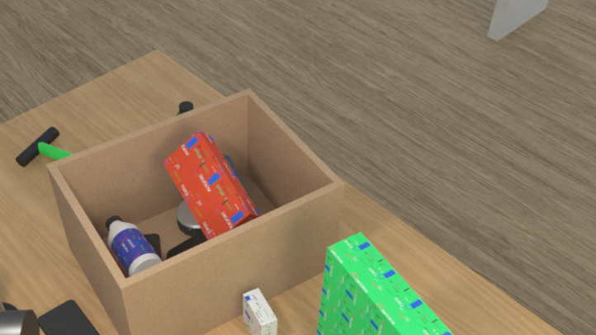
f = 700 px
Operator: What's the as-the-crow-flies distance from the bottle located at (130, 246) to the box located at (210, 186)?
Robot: About 17 cm apart.
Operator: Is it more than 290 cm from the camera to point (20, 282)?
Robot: No.
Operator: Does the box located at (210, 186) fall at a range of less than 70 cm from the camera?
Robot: No.
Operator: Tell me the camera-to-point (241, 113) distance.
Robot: The camera is 134 cm from point (241, 113).
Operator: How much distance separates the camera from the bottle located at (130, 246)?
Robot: About 117 cm.
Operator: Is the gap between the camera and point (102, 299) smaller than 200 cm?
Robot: Yes.
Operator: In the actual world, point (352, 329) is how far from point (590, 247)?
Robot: Straight line: 180 cm.
